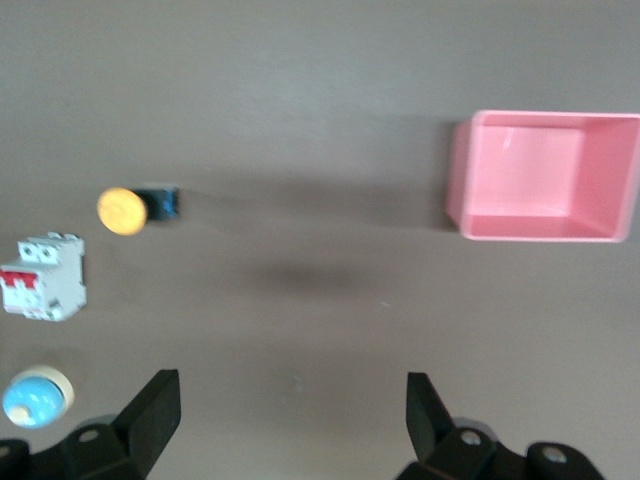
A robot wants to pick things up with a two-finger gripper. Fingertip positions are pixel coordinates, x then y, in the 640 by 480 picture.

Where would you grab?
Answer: [[121, 174], [150, 237]]

